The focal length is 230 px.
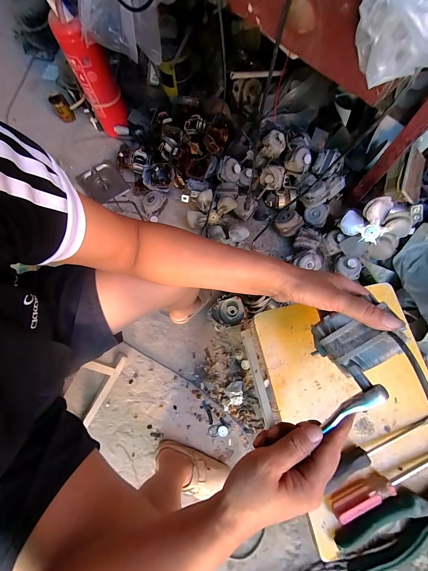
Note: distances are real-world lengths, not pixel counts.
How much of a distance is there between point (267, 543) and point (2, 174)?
0.978m

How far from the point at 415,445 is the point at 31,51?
195.5 cm

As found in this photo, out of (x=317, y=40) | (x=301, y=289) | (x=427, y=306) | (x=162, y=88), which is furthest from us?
(x=162, y=88)

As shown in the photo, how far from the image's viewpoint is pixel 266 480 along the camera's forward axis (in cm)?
20.3

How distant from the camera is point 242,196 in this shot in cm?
85.6

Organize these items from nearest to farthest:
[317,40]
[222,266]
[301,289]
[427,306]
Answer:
[301,289], [222,266], [317,40], [427,306]

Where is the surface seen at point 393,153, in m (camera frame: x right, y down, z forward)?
(0.490, -0.360, 0.634)

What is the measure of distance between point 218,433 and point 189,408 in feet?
0.380

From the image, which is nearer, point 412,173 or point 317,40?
point 317,40

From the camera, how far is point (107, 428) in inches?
28.58

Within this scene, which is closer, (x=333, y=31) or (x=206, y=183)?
(x=333, y=31)

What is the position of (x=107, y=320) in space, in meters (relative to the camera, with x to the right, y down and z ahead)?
(-0.188, 0.062, 0.410)

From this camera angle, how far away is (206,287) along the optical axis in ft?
1.071

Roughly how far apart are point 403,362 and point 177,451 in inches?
24.79

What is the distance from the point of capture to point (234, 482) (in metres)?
0.215

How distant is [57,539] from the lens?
11.08 inches

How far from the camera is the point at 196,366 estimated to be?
0.765m

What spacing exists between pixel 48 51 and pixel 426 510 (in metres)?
1.897

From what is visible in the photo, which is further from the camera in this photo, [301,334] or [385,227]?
[385,227]

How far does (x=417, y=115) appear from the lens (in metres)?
0.540

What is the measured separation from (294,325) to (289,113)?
0.928 meters

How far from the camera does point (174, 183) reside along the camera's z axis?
915 mm

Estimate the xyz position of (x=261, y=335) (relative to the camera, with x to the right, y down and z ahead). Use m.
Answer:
(0.077, 0.081, 0.373)
